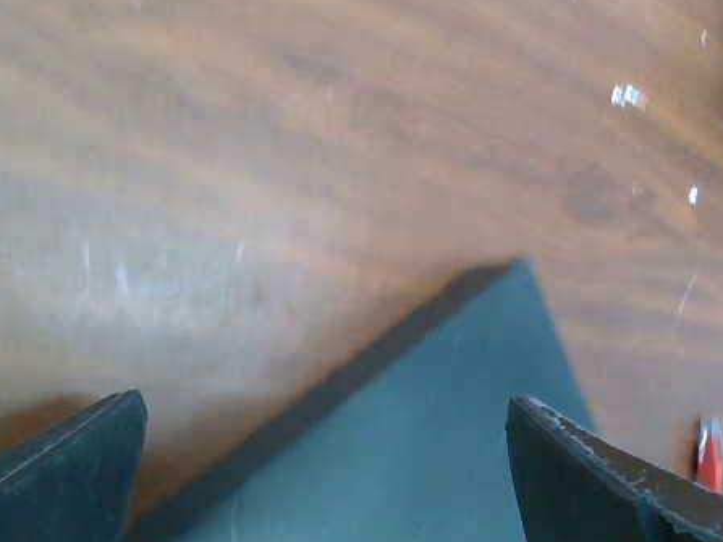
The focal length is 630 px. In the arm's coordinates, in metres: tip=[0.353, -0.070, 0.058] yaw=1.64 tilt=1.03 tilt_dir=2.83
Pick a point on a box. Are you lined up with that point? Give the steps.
Box: pixel (366, 512)
Going straight down, the gripper lands at: (243, 397)
Gap right in the picture ~ 0.027 m
Gap up in the picture ~ -0.032 m
Picture right, in the arm's axes = (cos(yaw), sin(yaw)) = (cos(1.64), sin(1.64)) = (-0.069, 0.998)
Picture up, in the arm's axes = (-sin(yaw), cos(yaw)) = (-0.998, -0.069)
Move = gap right * picture right + gap up * picture up = 0.027 * (-0.069, 0.998) + (-0.032) * (-0.998, -0.069) = (0.030, 0.029) m
Target = tip + move = (0.353, -0.070) + (0.030, 0.029) = (0.383, -0.041) m
Distance to move = sqrt(0.030**2 + 0.029**2) = 0.042 m
Lined up (within 0.02 m)? 0.042 >= 0.02, so no
